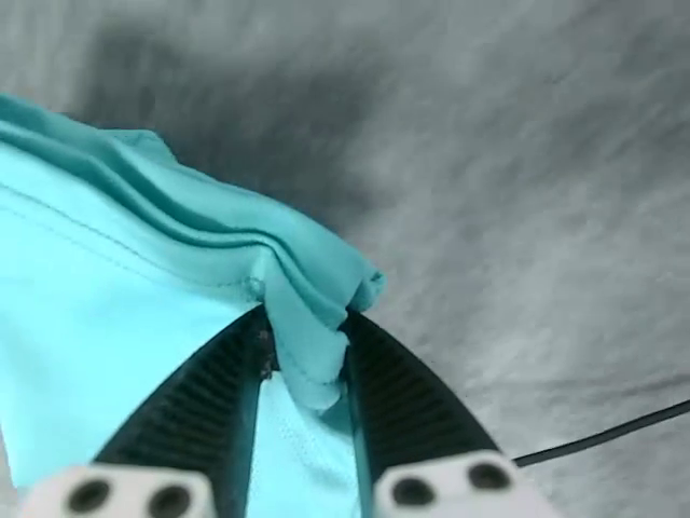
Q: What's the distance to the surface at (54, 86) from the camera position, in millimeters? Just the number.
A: 148
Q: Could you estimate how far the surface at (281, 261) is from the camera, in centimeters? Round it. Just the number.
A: 13
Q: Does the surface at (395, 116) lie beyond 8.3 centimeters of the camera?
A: Yes
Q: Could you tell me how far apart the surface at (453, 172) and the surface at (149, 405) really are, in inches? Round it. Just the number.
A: 4
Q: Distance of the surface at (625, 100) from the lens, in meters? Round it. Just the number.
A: 0.14
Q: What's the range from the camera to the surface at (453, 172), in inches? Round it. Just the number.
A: 6
